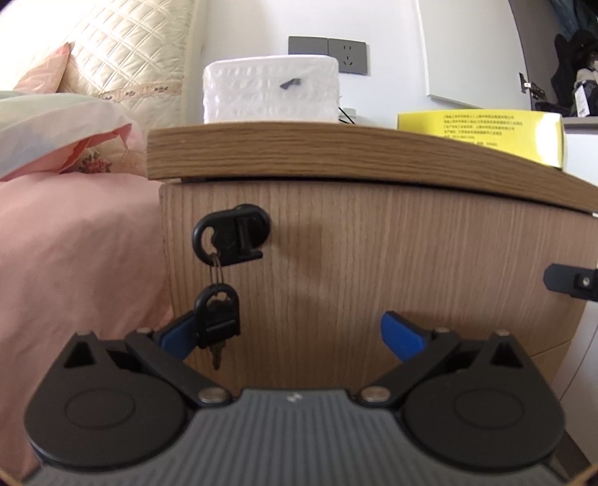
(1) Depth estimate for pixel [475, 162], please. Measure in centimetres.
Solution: It's roughly 12.0 cm from the lens.
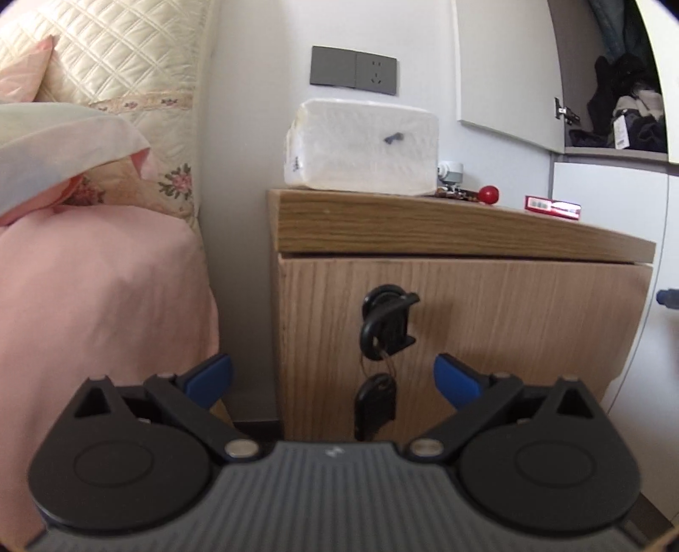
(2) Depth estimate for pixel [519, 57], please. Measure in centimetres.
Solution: It's roughly 52.3 cm from the lens.
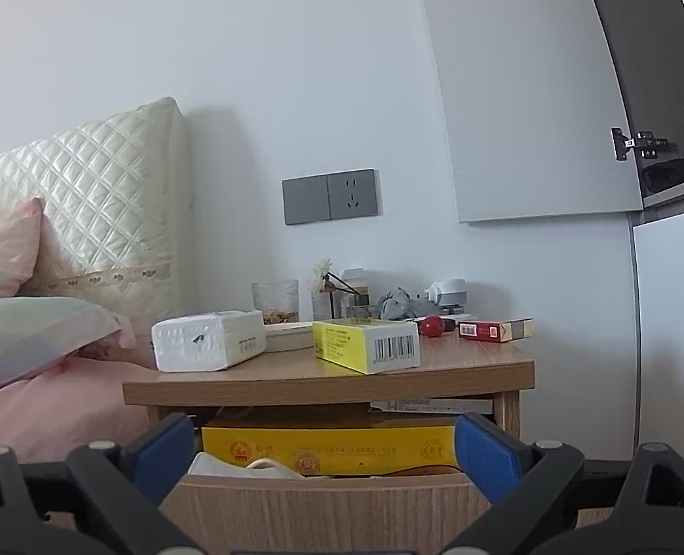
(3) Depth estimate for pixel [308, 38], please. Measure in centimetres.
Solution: It's roughly 89.1 cm from the lens.
